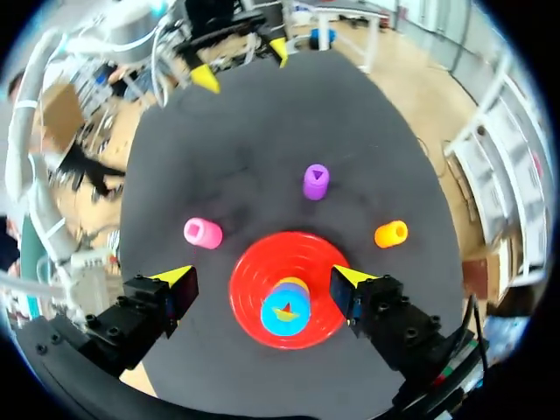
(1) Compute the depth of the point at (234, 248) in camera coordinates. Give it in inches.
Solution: It's 10.7 in away.
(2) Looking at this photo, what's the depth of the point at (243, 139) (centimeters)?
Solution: The camera is 32.9 cm from the point at (243, 139).
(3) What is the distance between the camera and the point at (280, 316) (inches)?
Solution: The camera is 4.8 in from the point at (280, 316).
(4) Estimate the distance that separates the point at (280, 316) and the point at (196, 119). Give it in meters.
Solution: Around 0.420 m.
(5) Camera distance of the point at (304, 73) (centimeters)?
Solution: I'd estimate 36.3 cm.
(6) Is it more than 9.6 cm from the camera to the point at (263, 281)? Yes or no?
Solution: yes
